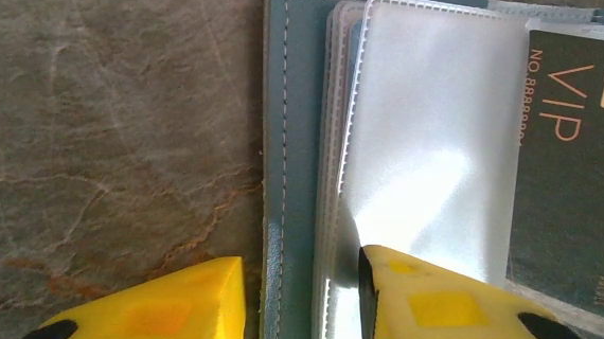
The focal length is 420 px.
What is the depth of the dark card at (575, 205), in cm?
10.8
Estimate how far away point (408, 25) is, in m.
0.088
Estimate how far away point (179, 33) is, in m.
0.082
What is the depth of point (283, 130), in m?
0.088
